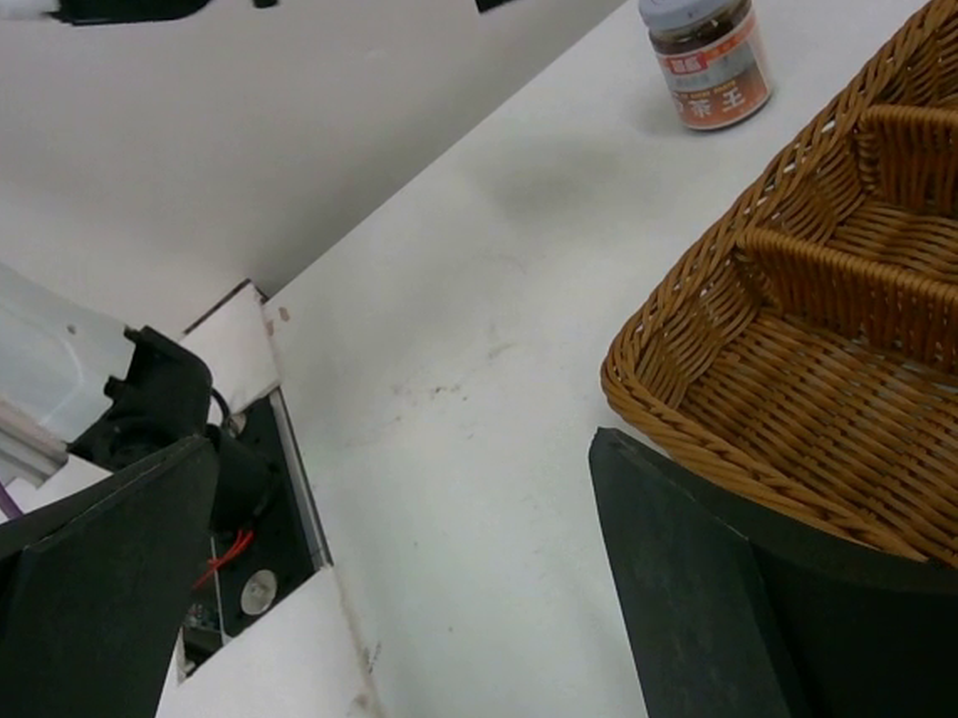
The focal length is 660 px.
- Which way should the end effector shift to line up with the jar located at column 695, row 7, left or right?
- I'm going with right.
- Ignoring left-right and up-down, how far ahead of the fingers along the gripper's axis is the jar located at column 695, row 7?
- Estimated 13.0 in.
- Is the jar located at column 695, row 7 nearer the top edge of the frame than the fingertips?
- Yes.
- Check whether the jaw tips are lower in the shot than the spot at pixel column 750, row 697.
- No.
